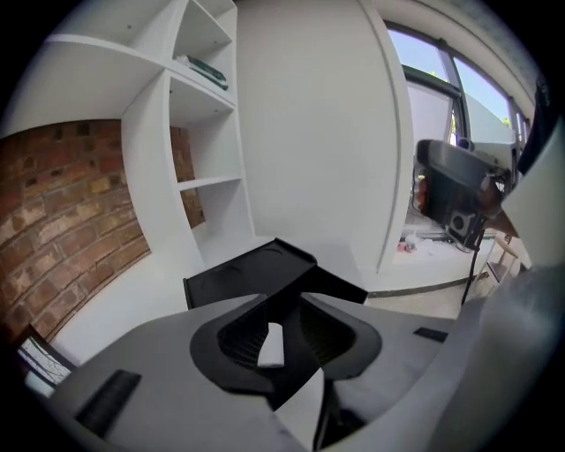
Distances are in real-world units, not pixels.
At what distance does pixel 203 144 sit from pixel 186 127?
0.373 feet

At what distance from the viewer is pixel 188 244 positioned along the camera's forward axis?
250 mm

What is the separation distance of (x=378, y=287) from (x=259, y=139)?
134.6 cm

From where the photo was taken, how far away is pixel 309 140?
2.060 feet

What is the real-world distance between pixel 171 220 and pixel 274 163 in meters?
0.615

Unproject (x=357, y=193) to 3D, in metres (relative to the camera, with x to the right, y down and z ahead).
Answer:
(0.415, -0.182, 0.677)

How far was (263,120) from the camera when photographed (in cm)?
62.5

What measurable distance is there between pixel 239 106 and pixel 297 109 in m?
0.350

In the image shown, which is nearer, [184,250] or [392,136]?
[184,250]

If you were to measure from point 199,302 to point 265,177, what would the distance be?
68.8 cm

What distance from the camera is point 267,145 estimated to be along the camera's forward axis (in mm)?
672

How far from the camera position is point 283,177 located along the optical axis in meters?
0.722

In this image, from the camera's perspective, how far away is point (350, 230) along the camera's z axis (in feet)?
2.525

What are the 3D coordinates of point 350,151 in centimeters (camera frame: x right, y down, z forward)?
(36.0, -39.7, 60.5)

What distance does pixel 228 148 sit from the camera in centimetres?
41.1

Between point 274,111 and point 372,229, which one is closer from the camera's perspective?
point 274,111

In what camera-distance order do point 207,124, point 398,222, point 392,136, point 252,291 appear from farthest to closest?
point 398,222
point 392,136
point 207,124
point 252,291

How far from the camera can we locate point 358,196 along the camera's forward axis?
2.233ft

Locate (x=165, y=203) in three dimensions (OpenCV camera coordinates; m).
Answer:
(-0.230, -0.045, 0.210)

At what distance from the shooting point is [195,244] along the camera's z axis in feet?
0.861

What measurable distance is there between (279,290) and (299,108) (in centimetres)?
82.9

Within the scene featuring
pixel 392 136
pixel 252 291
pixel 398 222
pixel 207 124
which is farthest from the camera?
pixel 398 222

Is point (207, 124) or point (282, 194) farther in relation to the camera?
point (282, 194)
